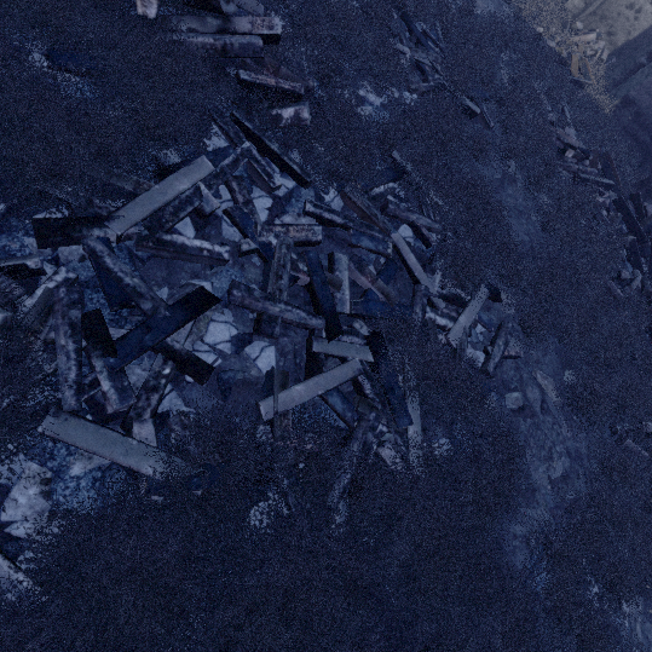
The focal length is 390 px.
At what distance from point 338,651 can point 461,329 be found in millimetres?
4039

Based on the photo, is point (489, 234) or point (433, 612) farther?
point (489, 234)

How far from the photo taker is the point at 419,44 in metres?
7.84

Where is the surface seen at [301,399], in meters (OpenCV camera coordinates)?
(-0.25, 0.77, 4.13)

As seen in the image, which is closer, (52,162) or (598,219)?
(52,162)

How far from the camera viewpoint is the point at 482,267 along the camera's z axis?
6.05 metres

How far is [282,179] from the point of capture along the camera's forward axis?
200 inches

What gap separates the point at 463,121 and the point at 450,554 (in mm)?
7547

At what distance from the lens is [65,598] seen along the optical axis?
2785 mm

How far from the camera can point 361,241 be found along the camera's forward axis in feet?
17.5

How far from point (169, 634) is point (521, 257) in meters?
7.68

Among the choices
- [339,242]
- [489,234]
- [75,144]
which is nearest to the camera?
[75,144]

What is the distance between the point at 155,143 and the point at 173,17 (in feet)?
6.12

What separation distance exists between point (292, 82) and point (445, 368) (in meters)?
4.39

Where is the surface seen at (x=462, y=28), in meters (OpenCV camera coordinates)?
(3.15, -6.85, 8.62)

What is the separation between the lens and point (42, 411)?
10.1ft

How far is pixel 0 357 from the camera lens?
2.92m

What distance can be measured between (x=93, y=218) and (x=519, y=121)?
29.2ft

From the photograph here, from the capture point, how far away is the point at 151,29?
433cm

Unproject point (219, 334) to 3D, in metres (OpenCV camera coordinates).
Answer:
(-1.10, 0.08, 4.03)

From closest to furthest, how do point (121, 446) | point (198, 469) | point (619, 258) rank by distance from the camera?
point (121, 446)
point (198, 469)
point (619, 258)

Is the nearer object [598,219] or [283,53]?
[283,53]

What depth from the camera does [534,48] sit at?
11.0 metres
